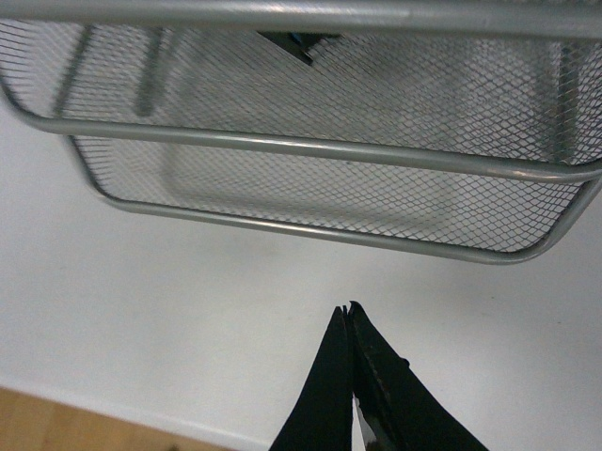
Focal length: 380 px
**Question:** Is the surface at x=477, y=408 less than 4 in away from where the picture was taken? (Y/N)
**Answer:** N

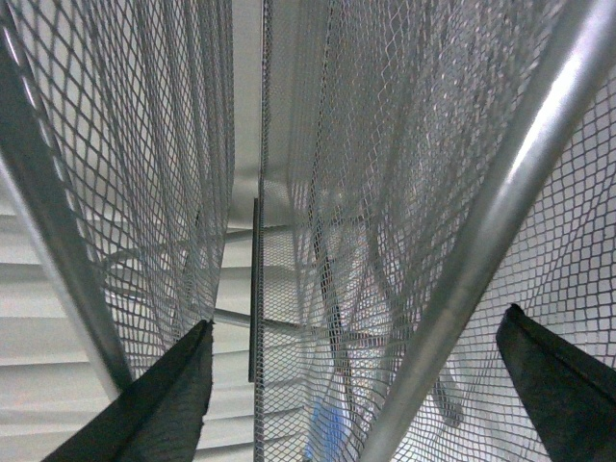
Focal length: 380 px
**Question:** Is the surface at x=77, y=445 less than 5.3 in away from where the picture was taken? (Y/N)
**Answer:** Y

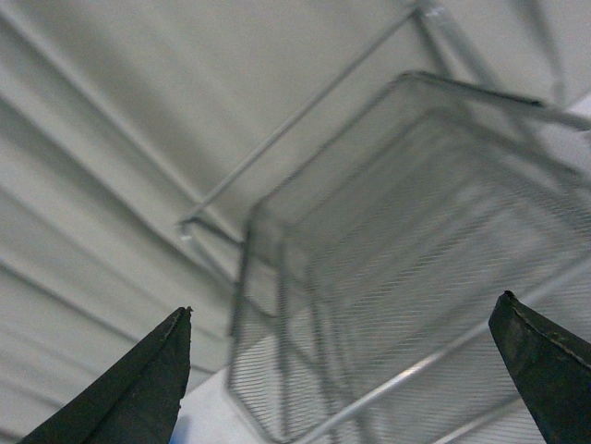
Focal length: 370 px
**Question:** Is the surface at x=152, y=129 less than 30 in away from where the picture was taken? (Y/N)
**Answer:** Y

